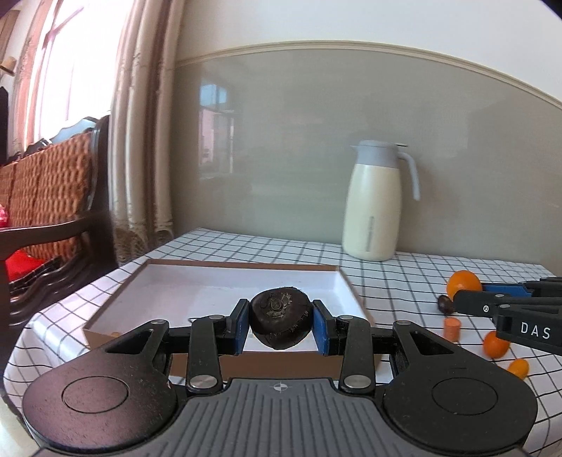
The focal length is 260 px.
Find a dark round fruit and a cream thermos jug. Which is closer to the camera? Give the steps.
Dark round fruit: at (280, 316), depth ≈ 12.9 cm
Cream thermos jug: at (371, 223), depth ≈ 54.9 cm
Comparison: 12.9 < 54.9
Closer to the camera: dark round fruit
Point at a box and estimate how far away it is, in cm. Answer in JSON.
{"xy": [178, 292], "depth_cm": 39.8}
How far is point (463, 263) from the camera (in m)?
0.570
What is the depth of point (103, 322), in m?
0.256
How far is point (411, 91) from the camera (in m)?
0.544
